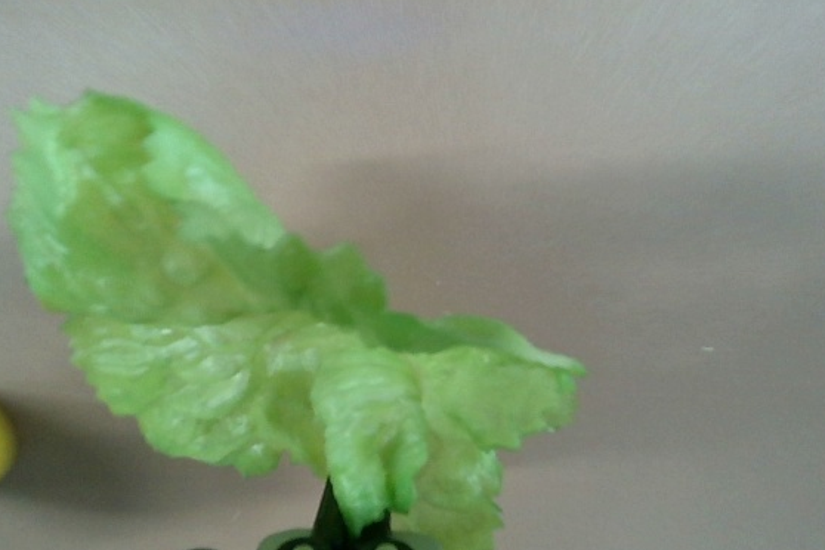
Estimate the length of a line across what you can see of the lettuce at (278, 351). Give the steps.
Actual size ≈ 15.2 cm
Endpoints: (15, 193), (500, 485)
Apparent size = √((500 - 15)² + (485 - 193)²) = 566 px
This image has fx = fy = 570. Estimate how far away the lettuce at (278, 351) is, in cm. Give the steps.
Depth = focal length × actual size / apparent size = 570 × 15.2 / 566 = 15.3 cm
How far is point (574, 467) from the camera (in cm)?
23.7
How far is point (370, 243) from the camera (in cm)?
20.7
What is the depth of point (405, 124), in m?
0.196
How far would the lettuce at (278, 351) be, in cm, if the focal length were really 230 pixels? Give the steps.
Depth = focal length × actual size / apparent size = 230 × 15.2 / 566 = 6.2 cm
